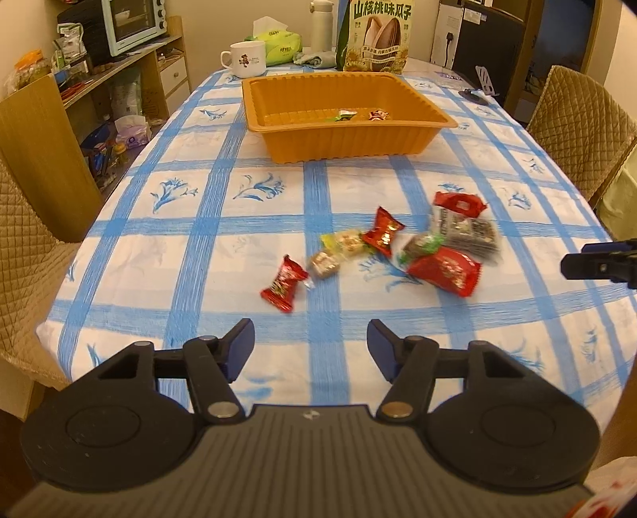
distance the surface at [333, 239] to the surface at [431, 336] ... 13 centimeters
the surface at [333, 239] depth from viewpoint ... 28 centimeters
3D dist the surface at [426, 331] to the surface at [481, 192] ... 24 centimeters
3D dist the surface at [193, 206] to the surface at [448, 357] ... 30 centimeters
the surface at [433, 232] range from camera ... 28 centimeters
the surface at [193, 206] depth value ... 32 centimeters
